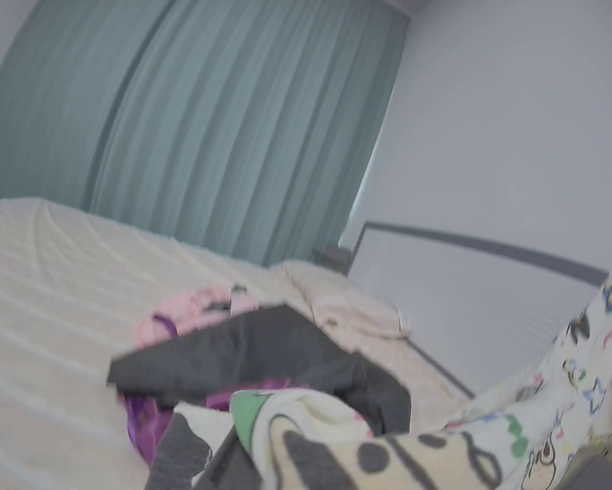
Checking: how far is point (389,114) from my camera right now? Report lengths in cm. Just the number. 162.0
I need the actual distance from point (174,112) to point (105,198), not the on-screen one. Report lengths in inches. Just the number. 28.3
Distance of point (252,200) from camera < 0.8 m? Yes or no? No
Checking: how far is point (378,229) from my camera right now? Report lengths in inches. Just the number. 51.3
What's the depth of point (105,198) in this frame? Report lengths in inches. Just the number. 46.8
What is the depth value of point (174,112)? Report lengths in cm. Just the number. 125.9
